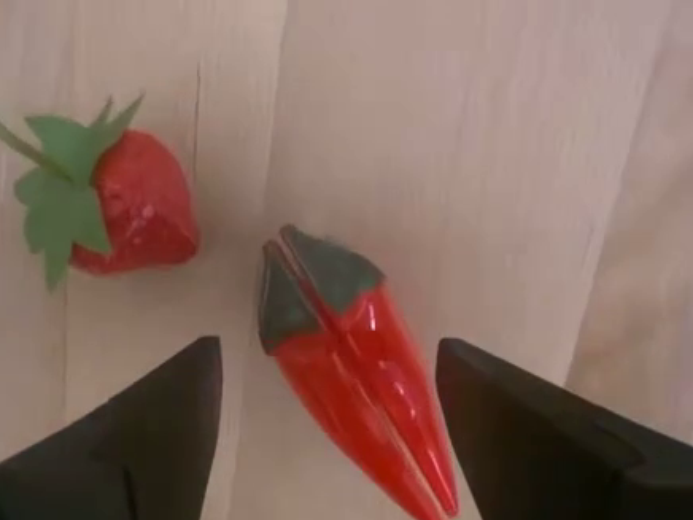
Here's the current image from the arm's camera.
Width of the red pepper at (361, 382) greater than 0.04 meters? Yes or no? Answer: no
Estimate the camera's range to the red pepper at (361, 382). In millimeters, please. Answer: 112 millimeters
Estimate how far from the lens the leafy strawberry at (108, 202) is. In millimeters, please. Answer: 94 millimeters
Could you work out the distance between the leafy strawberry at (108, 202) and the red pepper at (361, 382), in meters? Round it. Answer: 0.06 meters
